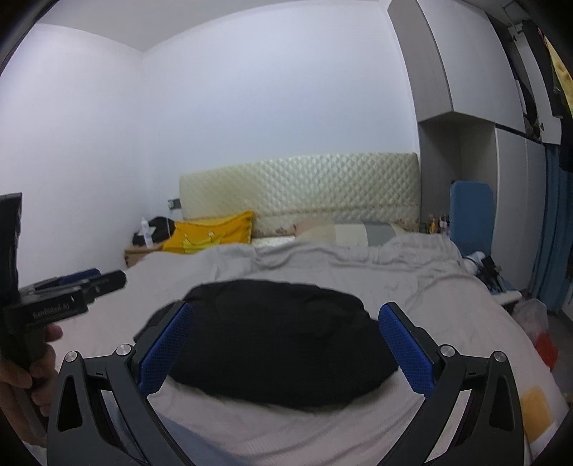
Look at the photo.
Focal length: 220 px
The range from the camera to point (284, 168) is 142 centimetres.
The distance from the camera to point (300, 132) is 140 centimetres.
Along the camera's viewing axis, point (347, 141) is 137 centimetres out.
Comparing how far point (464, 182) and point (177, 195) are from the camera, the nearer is point (464, 182).
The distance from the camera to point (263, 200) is 149 centimetres.
